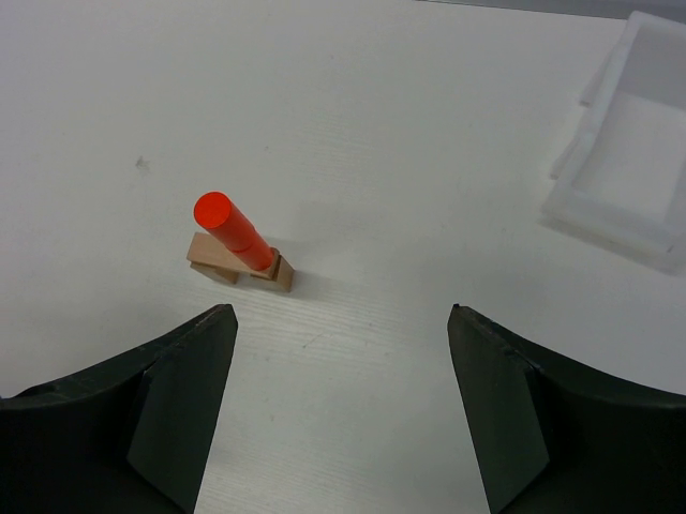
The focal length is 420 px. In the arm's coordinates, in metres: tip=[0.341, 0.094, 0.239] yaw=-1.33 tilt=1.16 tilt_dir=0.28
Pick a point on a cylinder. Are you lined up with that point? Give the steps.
Cylinder: at (233, 231)
Spot straight below the gripper: (370, 357)
Error right in the image ≈ -0.079 m
Error up in the image ≈ 0.070 m
Image right, in the arm's axes = (cos(yaw), sin(yaw)) = (cos(-1.33), sin(-1.33)) = (0.238, -0.971)
Image up, in the arm's axes = (-sin(yaw), cos(yaw)) = (0.971, 0.238)
Move = error right × image right + error up × image up = -0.079 × (0.238, -0.971) + 0.070 × (0.971, 0.238) = (0.049, 0.093) m
Goal = tip + move = (0.341, 0.094) + (0.049, 0.093) = (0.390, 0.187) m
Distance to move = √(0.049² + 0.093²) = 0.105 m
Lined up (within 0.02 m)? 0.105 ≥ 0.02, so no
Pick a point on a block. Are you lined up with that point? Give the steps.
Block: at (244, 267)
Spot straight below the gripper: (370, 357)
Error right in the image ≈ -0.098 m
Error up in the image ≈ 0.068 m
Image right, in the arm's axes = (cos(yaw), sin(yaw)) = (cos(-1.33), sin(-1.33)) = (0.238, -0.971)
Image up, in the arm's axes = (-sin(yaw), cos(yaw)) = (0.971, 0.238)
Move = error right × image right + error up × image up = -0.098 × (0.238, -0.971) + 0.068 × (0.971, 0.238) = (0.043, 0.111) m
Goal = tip + move = (0.341, 0.094) + (0.043, 0.111) = (0.384, 0.205) m
Distance to move = √(0.043² + 0.111²) = 0.119 m
Lined up (within 0.02 m)? 0.119 ≥ 0.02, so no
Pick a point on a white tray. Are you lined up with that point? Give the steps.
White tray: at (631, 177)
Spot straight below the gripper: (370, 357)
Error right in the image ≈ 0.252 m
Error up in the image ≈ 0.161 m
Image right, in the arm's axes = (cos(yaw), sin(yaw)) = (cos(-1.33), sin(-1.33)) = (0.238, -0.971)
Image up, in the arm's axes = (-sin(yaw), cos(yaw)) = (0.971, 0.238)
Move = error right × image right + error up × image up = 0.252 × (0.238, -0.971) + 0.161 × (0.971, 0.238) = (0.216, -0.206) m
Goal = tip + move = (0.341, 0.094) + (0.216, -0.206) = (0.557, -0.112) m
Distance to move = √(0.216² + (-0.206)²) = 0.298 m
Lined up (within 0.02 m)? 0.298 ≥ 0.02, so no
